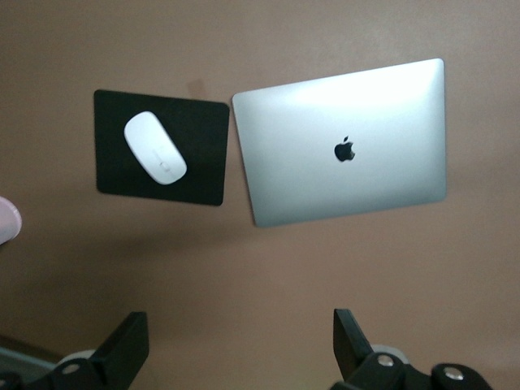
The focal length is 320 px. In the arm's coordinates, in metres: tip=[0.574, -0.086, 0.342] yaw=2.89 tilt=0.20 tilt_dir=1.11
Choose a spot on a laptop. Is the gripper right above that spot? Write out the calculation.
Laptop: at (342, 145)
Where the gripper would land: (264, 177)
Gap right in the image ≈ 0.118 m
Gap up in the image ≈ 0.046 m
Image right, in the arm's axes = (cos(yaw), sin(yaw)) = (cos(2.89), sin(2.89)) = (-0.969, 0.249)
Image up, in the arm's axes = (-sin(yaw), cos(yaw)) = (-0.249, -0.969)
Move = gap right × image right + gap up × image up = 0.118 × (-0.969, 0.249) + 0.046 × (-0.249, -0.969) = (-0.126, -0.015) m
Goal = tip + move = (0.574, -0.086) + (-0.126, -0.015) = (0.448, -0.101) m
Length of the move = √((-0.126)² + (-0.015)²) = 0.127 m
Lined up (within 0.02 m)? 0.127 ≥ 0.02, so no
